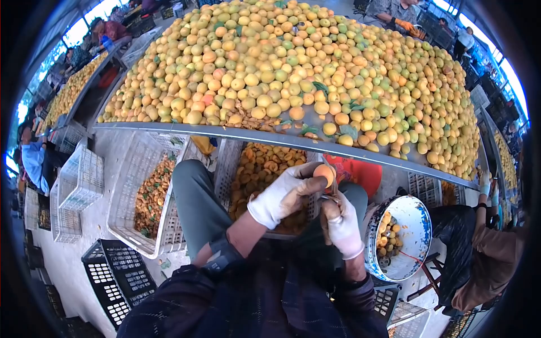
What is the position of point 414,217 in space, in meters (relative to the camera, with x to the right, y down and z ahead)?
(0.595, 0.188, 0.509)

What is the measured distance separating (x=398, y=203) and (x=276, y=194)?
590mm

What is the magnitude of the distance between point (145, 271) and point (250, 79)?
110.8cm

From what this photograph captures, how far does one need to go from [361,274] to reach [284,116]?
449 millimetres

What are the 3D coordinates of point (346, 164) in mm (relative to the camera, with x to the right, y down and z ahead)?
(414, -38, 876)

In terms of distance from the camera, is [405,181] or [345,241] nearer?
[345,241]

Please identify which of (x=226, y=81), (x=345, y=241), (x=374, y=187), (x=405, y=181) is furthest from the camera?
(x=405, y=181)

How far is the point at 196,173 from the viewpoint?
40.0 centimetres

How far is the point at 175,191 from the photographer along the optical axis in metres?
0.400

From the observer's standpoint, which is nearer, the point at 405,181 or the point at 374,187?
the point at 374,187

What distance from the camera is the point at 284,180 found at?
0.930 ft

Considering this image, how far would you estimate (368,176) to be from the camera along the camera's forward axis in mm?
772

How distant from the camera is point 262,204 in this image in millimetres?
281

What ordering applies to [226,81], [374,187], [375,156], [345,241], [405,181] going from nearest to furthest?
[345,241], [375,156], [226,81], [374,187], [405,181]

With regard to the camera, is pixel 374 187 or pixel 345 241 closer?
pixel 345 241

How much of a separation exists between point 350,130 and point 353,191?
16.4 centimetres

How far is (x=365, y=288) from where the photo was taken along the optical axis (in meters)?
0.236

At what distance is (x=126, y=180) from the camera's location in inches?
25.37

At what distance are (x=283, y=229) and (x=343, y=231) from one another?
0.411 meters

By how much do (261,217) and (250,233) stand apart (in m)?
0.037

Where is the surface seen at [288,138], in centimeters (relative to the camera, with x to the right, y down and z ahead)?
(4.6, -8.0, 40.9)

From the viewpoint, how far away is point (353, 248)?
0.846ft

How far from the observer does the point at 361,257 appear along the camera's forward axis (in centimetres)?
25.9
